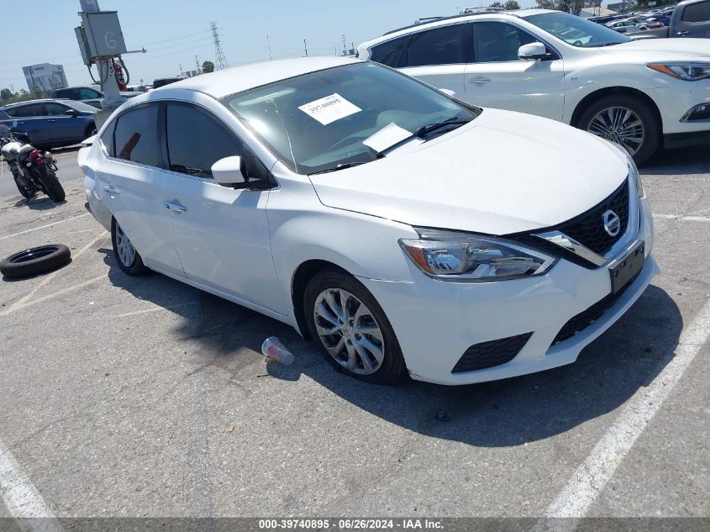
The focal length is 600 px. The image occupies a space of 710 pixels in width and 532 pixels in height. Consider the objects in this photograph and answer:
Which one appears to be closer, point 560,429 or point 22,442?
point 560,429

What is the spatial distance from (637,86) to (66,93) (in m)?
21.4

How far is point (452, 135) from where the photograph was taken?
146 inches

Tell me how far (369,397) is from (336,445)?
401mm

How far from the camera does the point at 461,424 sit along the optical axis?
2914 mm

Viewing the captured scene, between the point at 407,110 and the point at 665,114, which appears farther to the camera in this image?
the point at 665,114

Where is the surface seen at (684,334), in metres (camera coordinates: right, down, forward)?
(1.82, 0.38, 3.31)

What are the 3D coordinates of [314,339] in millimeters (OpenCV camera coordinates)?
(-237, 430, 3535)

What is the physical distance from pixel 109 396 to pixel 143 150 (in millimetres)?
1941

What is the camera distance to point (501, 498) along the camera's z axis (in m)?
2.44

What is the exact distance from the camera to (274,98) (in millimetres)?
3869

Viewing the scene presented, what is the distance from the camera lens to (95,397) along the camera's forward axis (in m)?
3.72

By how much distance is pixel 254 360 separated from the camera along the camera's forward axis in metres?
3.82

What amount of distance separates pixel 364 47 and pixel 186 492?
6659mm

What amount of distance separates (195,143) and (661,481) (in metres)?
3.28

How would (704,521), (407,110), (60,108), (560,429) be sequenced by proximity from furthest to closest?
(60,108) > (407,110) > (560,429) > (704,521)

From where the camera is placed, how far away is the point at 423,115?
13.3 ft

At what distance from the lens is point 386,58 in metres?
7.95

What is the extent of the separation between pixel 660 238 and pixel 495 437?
2.67 metres

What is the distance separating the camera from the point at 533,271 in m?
2.66

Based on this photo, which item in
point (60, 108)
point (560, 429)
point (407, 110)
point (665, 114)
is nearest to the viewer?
point (560, 429)

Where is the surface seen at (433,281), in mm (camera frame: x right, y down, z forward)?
(352, 68, 2705)

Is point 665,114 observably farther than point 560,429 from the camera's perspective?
Yes
